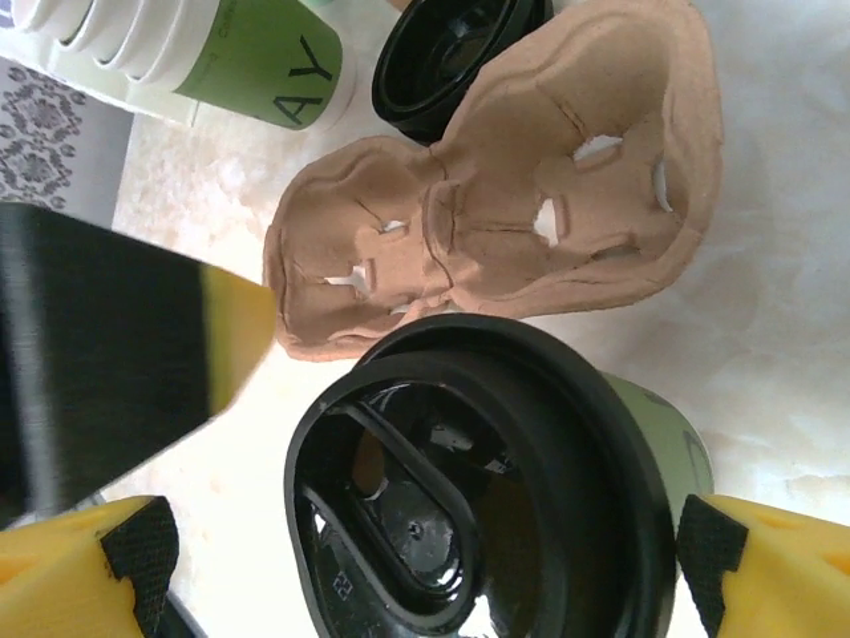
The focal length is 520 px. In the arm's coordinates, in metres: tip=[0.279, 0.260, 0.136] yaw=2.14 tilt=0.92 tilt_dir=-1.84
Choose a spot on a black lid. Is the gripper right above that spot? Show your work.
Black lid: at (476, 491)
Spot straight below the gripper: (443, 518)
Error right in the image: about 0.005 m
Error up in the image: about 0.005 m
Image right, in the arm's axes = (cos(yaw), sin(yaw)) = (cos(2.14), sin(2.14)) = (-0.539, 0.842)
Image up, in the arm's axes = (-sin(yaw), cos(yaw)) = (-0.842, -0.539)
Move = error right * image right + error up * image up = 0.005 * (-0.539, 0.842) + 0.005 * (-0.842, -0.539) = (-0.007, 0.002) m
Target = tip + move = (0.279, 0.260) + (-0.007, 0.002) = (0.272, 0.262) m
Length of the move = sqrt((-0.007)^2 + 0.002^2) = 0.007 m
Lined up (within 0.02 m)? 0.007 < 0.02, so yes
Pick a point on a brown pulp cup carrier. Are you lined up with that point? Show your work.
Brown pulp cup carrier: at (434, 222)
Spot straight below the gripper: (443, 518)
Error right in the image: about -0.064 m
Error up in the image: about 0.095 m
Image right, in the arm's axes = (cos(yaw), sin(yaw)) = (cos(2.14), sin(2.14)) = (-0.539, 0.842)
Image up, in the arm's axes = (-sin(yaw), cos(yaw)) = (-0.842, -0.539)
Move = error right * image right + error up * image up = -0.064 * (-0.539, 0.842) + 0.095 * (-0.842, -0.539) = (-0.045, -0.105) m
Target = tip + move = (0.279, 0.260) + (-0.045, -0.105) = (0.234, 0.155) m
Length of the move = sqrt((-0.045)^2 + (-0.105)^2) = 0.114 m
Lined up (within 0.02 m)? 0.114 >= 0.02, so no
